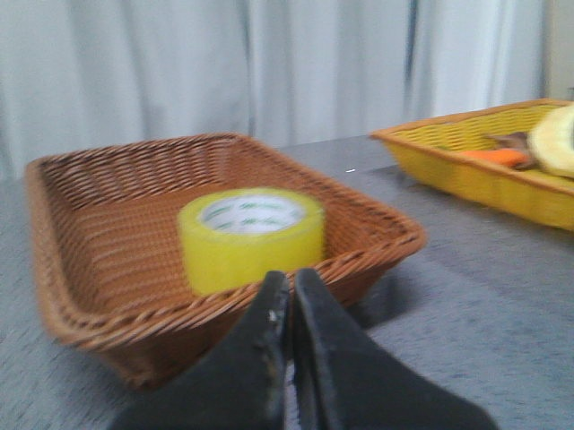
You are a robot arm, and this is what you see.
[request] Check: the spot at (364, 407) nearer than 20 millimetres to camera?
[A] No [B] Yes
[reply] A
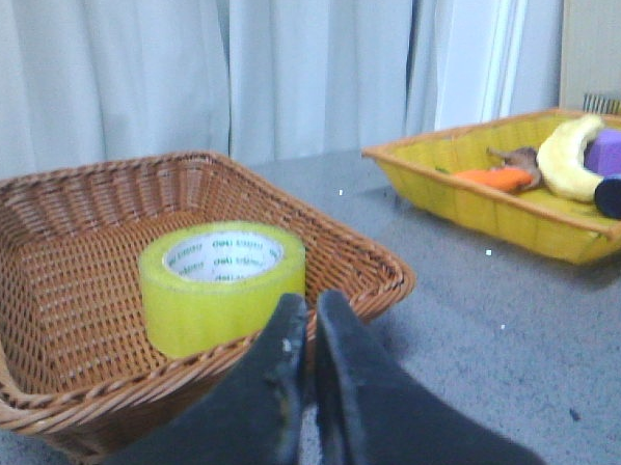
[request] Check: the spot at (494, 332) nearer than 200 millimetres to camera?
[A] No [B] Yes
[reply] A
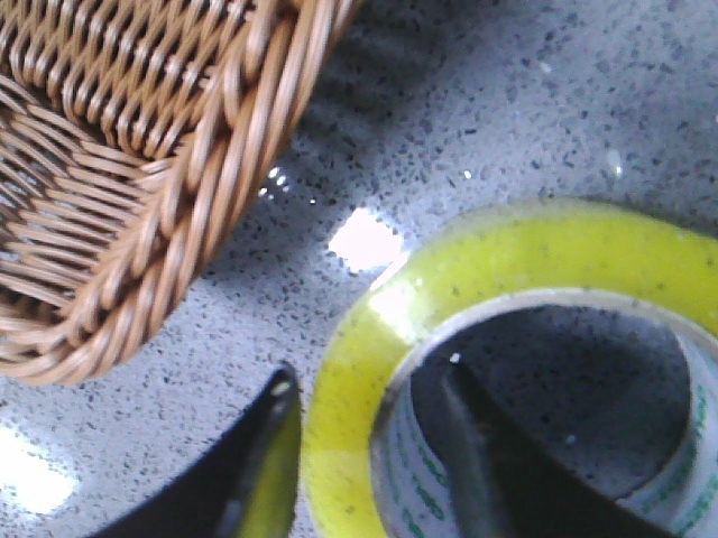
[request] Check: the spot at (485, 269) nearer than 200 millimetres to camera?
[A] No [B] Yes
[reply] B
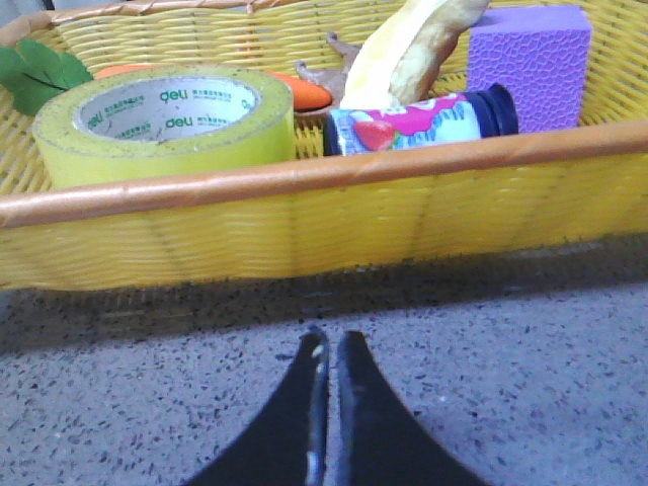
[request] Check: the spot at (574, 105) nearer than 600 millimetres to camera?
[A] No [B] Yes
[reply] B
